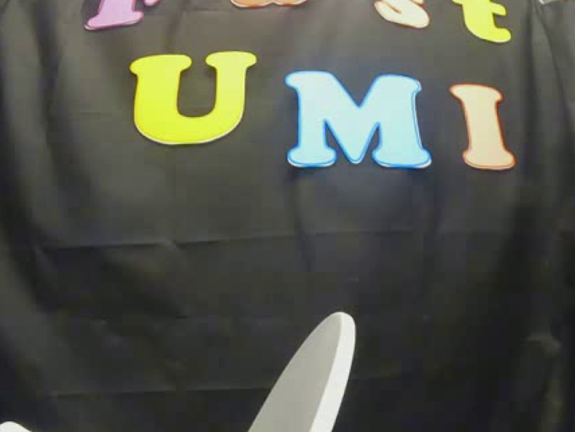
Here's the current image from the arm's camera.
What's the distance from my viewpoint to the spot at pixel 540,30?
~1235 mm

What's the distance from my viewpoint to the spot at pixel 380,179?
~1090 mm

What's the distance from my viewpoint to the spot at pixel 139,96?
~1064 mm

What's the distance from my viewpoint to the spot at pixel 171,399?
~939 mm

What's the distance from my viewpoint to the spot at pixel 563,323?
~1078 mm

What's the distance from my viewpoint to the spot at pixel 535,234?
~1129 mm

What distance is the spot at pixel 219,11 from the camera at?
~1149 mm

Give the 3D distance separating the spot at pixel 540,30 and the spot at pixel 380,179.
~935 mm

